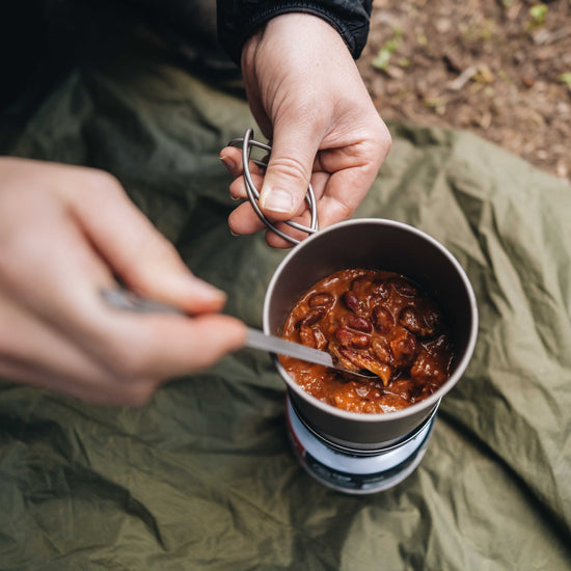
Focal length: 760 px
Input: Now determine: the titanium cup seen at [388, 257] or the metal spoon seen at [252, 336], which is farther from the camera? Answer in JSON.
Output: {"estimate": "titanium cup"}
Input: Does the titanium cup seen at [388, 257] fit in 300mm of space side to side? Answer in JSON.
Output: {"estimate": true}
